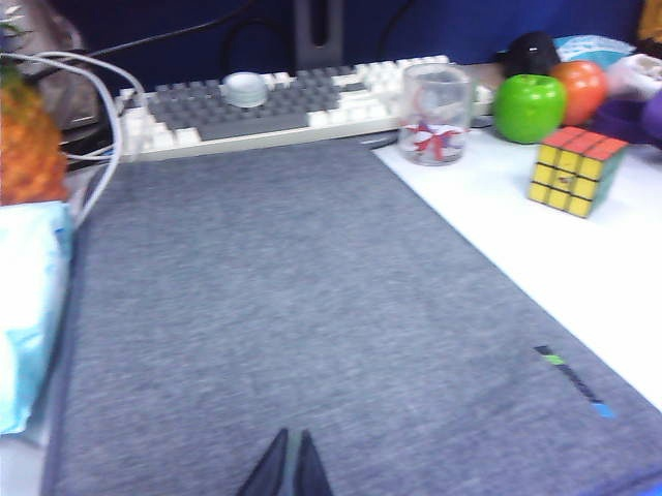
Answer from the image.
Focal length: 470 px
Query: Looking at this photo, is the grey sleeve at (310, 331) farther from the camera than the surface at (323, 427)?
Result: Yes
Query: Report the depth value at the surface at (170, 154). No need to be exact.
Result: Around 0.48 m
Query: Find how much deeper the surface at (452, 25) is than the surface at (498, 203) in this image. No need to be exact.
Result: Around 0.25 m
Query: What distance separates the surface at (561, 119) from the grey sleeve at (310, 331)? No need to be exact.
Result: Around 0.44 m
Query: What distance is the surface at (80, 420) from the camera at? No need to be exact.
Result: Around 0.23 m
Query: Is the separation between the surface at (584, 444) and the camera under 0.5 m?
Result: Yes
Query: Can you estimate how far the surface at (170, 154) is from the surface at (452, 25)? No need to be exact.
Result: Around 0.47 m
